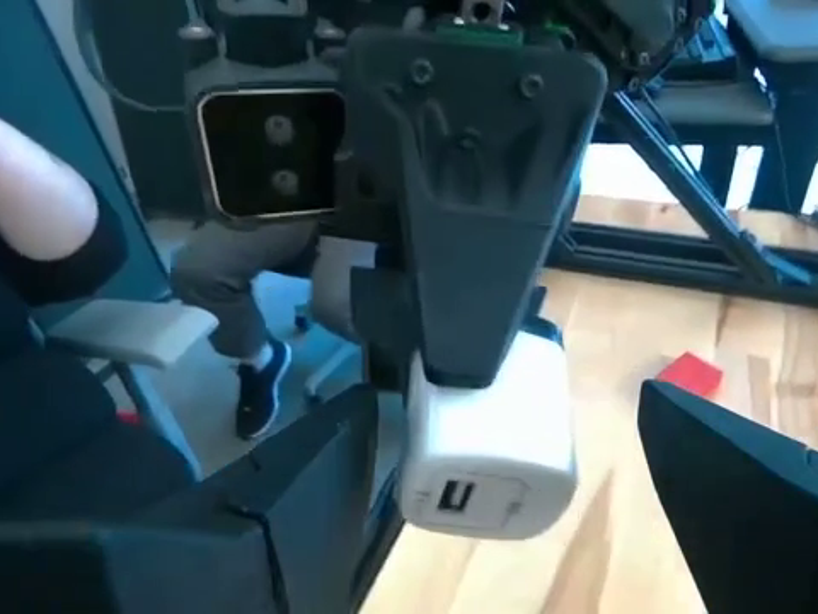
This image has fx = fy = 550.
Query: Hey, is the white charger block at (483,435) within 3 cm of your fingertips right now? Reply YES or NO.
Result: YES
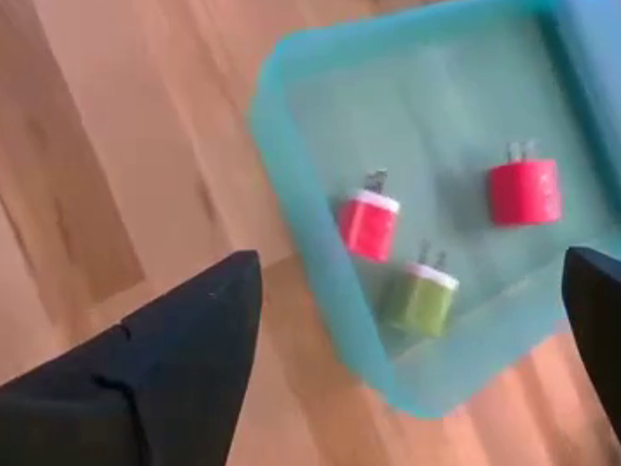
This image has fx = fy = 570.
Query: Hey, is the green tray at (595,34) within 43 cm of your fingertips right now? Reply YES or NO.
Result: YES
